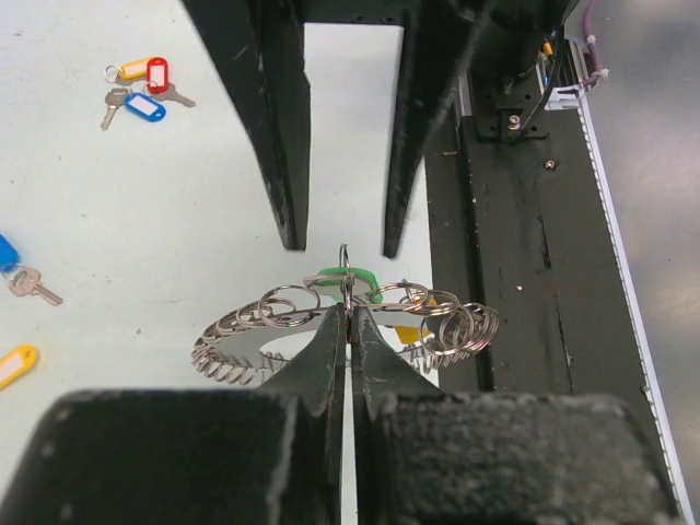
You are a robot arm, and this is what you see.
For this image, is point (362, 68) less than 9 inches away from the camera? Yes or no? No.
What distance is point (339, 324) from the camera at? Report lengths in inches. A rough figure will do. 5 inches.
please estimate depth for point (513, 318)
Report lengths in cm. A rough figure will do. 35 centimetres.
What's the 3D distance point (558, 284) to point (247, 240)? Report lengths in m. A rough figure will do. 0.28 metres.
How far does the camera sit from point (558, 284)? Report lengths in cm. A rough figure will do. 36 centimetres.
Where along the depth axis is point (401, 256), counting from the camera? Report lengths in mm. 385 millimetres.
